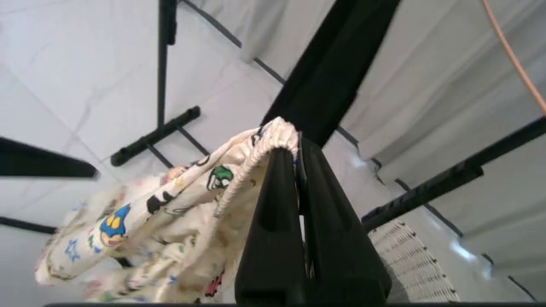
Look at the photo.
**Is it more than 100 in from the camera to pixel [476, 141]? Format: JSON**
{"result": false}

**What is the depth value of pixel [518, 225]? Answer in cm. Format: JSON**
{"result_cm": 111.0}

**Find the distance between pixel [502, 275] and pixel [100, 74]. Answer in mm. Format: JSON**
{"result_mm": 1994}

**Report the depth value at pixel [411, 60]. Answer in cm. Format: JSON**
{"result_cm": 106.7}

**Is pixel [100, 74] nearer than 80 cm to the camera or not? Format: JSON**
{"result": false}

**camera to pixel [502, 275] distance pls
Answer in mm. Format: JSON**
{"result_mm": 1269}

